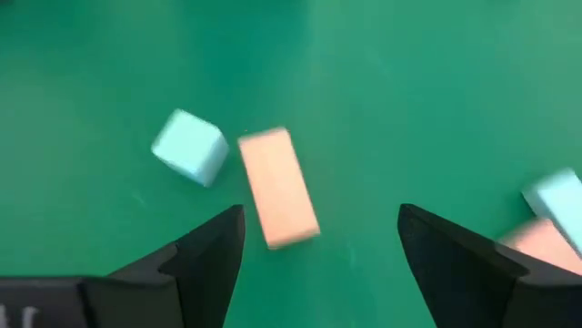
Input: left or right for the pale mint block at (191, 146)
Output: left
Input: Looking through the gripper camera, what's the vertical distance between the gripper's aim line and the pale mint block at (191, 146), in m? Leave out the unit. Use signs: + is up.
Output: 0.006
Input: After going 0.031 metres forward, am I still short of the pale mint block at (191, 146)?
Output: yes
